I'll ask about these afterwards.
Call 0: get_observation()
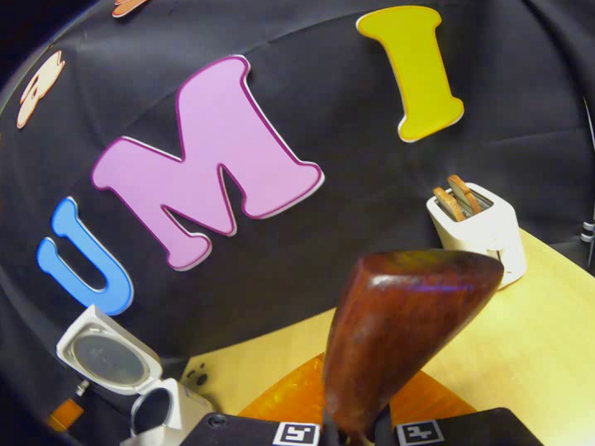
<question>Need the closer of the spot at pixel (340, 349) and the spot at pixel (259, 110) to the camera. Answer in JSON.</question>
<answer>{"answer": "spot at pixel (340, 349)"}</answer>
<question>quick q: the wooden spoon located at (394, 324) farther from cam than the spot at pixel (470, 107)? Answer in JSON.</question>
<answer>{"answer": false}</answer>
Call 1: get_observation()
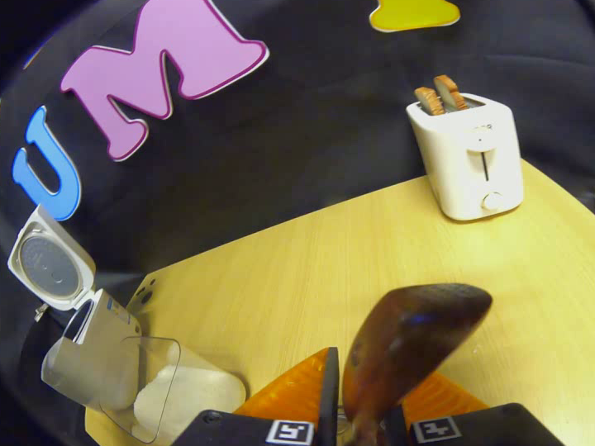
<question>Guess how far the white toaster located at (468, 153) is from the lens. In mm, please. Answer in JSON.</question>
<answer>{"answer_mm": 242}</answer>
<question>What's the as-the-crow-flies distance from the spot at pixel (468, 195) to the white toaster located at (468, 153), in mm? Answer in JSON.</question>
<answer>{"answer_mm": 63}</answer>
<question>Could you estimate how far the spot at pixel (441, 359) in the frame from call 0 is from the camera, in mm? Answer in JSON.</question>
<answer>{"answer_mm": 327}</answer>
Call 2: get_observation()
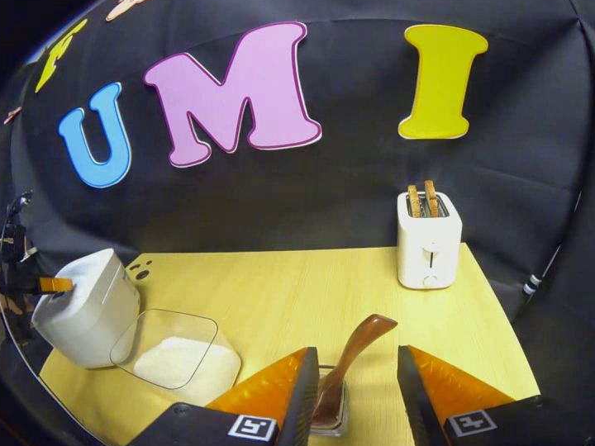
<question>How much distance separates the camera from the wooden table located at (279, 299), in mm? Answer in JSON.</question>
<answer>{"answer_mm": 559}</answer>
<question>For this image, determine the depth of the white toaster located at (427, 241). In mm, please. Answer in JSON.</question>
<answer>{"answer_mm": 426}</answer>
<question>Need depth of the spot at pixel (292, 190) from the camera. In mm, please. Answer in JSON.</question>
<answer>{"answer_mm": 604}</answer>
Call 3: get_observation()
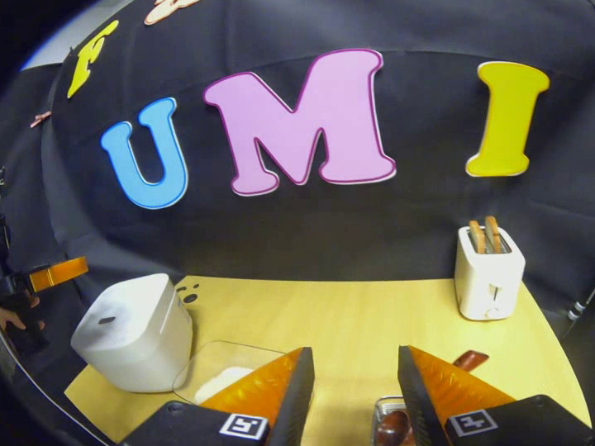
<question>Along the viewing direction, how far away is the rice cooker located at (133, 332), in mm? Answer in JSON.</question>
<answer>{"answer_mm": 356}</answer>
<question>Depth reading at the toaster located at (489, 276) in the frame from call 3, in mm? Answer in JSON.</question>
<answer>{"answer_mm": 384}</answer>
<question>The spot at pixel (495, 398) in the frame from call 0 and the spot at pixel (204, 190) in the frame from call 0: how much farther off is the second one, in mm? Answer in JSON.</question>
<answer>{"answer_mm": 234}</answer>
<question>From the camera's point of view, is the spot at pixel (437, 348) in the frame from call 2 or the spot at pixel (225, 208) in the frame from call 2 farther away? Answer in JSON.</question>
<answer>{"answer": "spot at pixel (225, 208) in the frame from call 2"}</answer>
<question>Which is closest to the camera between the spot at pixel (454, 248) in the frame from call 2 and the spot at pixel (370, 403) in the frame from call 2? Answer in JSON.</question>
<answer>{"answer": "spot at pixel (370, 403) in the frame from call 2"}</answer>
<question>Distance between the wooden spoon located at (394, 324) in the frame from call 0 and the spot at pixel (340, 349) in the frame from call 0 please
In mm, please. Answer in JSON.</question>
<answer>{"answer_mm": 19}</answer>
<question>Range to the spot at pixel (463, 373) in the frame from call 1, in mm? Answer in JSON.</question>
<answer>{"answer_mm": 157}</answer>
